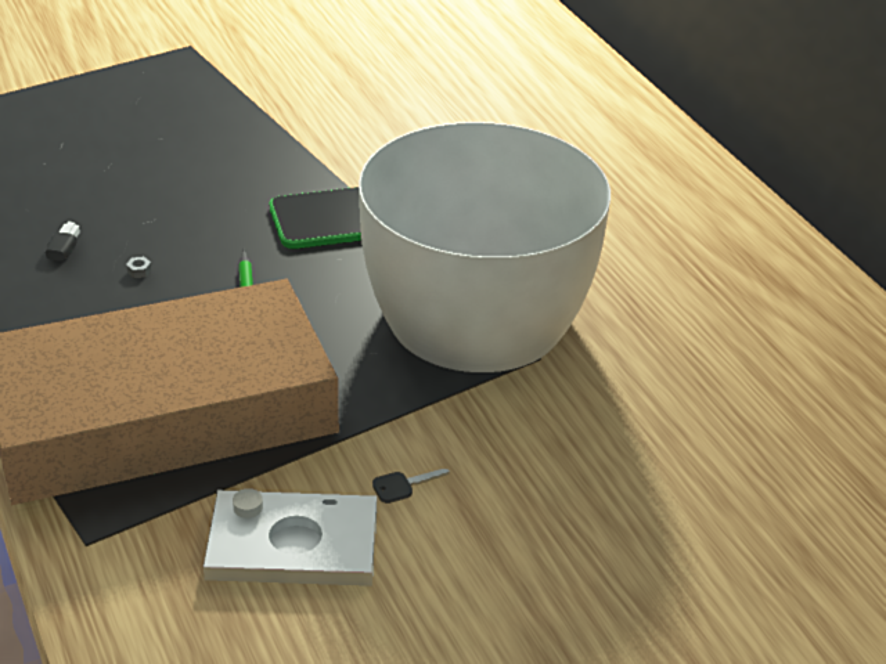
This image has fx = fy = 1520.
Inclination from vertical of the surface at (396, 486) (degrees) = 90
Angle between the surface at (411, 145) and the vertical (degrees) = 1
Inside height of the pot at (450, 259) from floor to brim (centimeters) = 11.5
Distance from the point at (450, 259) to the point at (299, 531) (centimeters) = 20.6
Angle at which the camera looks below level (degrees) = 38
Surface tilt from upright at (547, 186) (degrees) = 5
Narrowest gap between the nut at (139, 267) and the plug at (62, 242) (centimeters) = 5.1
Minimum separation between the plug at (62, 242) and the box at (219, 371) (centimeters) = 14.0
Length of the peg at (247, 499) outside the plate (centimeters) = 0.8
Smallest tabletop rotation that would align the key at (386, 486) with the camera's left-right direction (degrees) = 24
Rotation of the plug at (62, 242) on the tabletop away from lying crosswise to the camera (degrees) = 81
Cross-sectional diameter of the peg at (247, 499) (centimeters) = 1.9
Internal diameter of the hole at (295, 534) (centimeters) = 3.4
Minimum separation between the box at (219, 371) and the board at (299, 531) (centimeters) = 3.8
